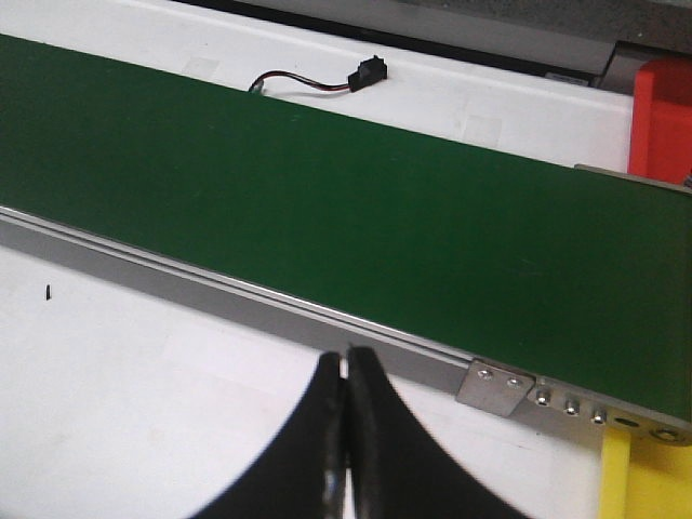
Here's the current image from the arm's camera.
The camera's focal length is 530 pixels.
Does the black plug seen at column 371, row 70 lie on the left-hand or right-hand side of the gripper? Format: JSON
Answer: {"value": "right"}
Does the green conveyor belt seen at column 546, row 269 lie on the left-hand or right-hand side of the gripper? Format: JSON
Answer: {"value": "right"}
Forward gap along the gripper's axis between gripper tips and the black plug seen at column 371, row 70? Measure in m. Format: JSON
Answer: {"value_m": 0.430}
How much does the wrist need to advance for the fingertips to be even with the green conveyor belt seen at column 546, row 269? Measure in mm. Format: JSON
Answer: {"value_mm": 192}
